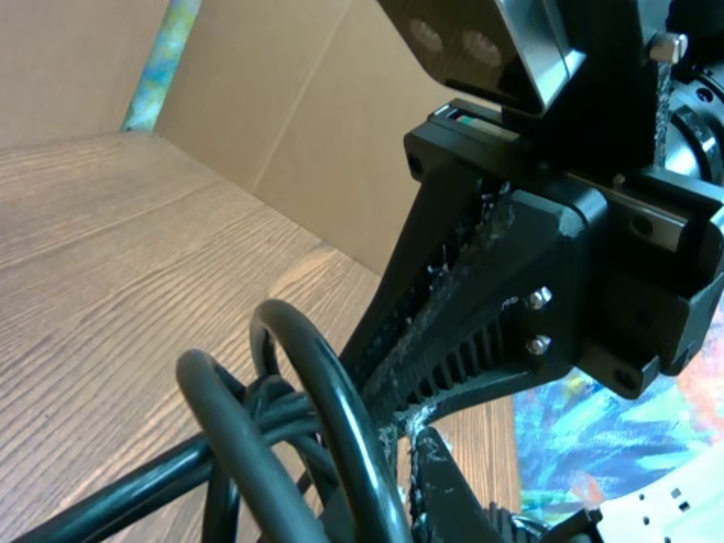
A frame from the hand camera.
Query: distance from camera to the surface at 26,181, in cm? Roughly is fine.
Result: 64 centimeters.
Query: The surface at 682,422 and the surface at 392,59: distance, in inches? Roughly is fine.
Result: 34 inches.
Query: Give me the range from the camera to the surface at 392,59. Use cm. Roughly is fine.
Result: 78 centimeters.
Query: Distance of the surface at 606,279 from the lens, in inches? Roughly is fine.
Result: 5 inches.
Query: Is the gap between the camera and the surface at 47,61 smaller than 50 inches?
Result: Yep.
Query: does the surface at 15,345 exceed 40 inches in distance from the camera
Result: Nope.
